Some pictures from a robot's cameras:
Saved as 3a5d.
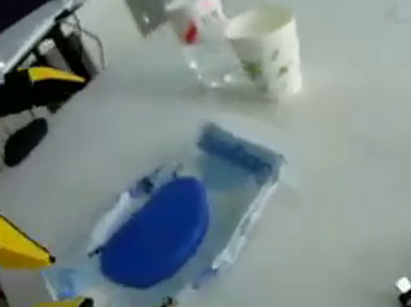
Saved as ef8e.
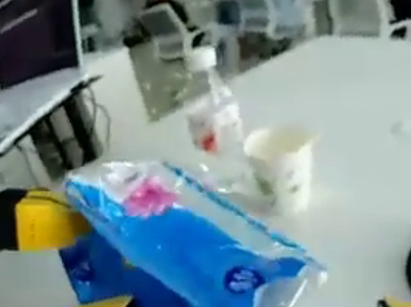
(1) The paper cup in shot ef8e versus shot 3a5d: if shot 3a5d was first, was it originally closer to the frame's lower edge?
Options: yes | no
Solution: no
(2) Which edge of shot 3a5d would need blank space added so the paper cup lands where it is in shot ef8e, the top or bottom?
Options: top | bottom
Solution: top
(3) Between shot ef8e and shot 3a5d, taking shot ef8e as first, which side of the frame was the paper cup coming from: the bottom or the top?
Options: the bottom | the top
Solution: the bottom
